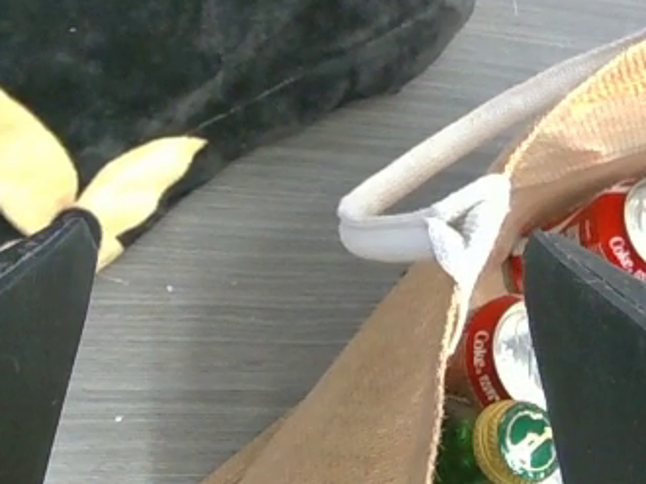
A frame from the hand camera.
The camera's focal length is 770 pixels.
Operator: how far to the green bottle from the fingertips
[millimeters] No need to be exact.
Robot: roughly 142 millimetres
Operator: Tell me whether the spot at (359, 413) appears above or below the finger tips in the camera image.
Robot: In the camera image, the spot at (359, 413) is below the finger tips.
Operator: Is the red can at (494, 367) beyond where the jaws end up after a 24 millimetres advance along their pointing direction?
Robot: yes
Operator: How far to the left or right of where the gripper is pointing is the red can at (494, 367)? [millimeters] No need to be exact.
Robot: Estimate: 80 millimetres to the right.
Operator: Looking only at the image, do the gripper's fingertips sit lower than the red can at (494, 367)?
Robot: No.
